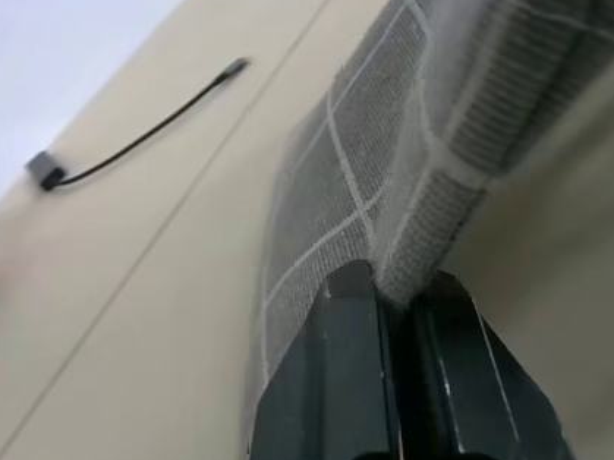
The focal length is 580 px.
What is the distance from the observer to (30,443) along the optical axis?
247 millimetres

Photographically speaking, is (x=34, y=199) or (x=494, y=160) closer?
(x=494, y=160)

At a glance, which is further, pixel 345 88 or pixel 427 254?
pixel 345 88

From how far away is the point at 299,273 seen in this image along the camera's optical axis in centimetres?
14.6

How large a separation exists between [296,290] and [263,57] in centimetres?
30.1

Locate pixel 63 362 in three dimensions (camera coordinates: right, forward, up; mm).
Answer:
(-113, 274, -62)

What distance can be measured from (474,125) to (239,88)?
355 mm

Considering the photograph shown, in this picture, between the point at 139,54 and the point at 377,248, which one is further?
the point at 139,54

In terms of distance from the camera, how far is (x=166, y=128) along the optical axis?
425mm

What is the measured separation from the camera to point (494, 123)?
0.059 meters

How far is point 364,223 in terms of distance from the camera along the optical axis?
0.125 metres

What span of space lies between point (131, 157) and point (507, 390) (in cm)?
40.0

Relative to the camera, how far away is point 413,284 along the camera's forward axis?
7.2 centimetres

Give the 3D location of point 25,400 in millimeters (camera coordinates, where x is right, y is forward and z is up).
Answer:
(-128, 268, -78)

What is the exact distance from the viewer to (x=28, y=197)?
0.500 m

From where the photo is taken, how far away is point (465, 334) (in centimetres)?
6.7

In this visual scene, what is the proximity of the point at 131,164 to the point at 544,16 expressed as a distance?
388 mm

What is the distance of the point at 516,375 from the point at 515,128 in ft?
0.090

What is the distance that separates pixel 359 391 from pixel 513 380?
0.017m

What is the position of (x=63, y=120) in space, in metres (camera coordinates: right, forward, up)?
(-0.242, 0.593, 0.109)

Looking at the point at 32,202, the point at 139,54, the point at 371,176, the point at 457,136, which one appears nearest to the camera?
the point at 457,136

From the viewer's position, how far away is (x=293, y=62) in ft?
1.222

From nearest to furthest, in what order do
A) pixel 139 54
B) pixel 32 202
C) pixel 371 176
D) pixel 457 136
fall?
1. pixel 457 136
2. pixel 371 176
3. pixel 32 202
4. pixel 139 54
